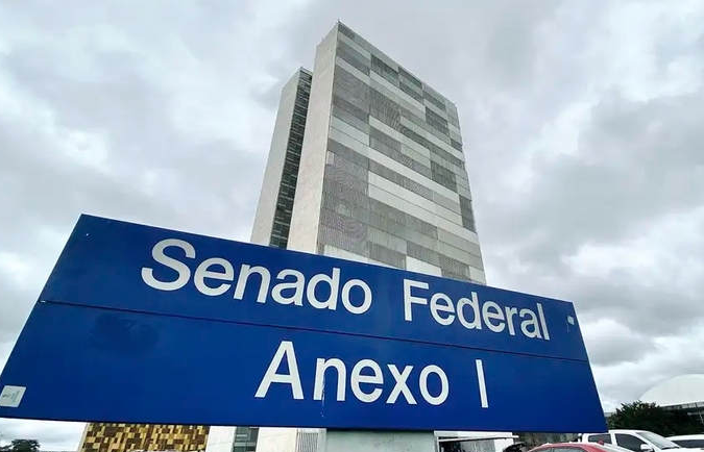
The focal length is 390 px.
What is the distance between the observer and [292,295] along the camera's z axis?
2646 millimetres

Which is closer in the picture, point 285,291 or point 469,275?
point 285,291

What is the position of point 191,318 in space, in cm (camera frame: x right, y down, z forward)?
(-97, 56, 237)

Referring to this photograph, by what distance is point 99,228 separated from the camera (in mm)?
2495

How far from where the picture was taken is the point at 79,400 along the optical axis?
6.50 feet

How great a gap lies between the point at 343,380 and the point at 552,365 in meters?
1.81

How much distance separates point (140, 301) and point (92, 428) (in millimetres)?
99314

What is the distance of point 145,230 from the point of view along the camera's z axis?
2596 millimetres

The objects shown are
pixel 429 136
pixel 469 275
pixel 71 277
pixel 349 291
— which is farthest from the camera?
pixel 429 136

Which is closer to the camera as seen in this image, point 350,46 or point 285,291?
point 285,291

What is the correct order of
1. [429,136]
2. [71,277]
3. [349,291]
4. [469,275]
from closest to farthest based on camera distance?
[71,277] → [349,291] → [469,275] → [429,136]

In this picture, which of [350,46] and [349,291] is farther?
[350,46]

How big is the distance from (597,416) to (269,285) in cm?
274

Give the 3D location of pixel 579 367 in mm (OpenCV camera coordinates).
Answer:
(1890, 1174, 3255)

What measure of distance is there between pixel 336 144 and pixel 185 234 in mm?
28485

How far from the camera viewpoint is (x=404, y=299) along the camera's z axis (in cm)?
294

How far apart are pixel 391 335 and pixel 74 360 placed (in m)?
1.86

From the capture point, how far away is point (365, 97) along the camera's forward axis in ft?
116

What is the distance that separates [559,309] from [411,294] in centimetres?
154

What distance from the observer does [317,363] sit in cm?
244

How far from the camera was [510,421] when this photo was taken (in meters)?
2.78

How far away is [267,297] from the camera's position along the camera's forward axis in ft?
8.46

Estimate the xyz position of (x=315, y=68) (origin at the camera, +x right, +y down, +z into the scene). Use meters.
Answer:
(-3.54, -15.33, 38.62)
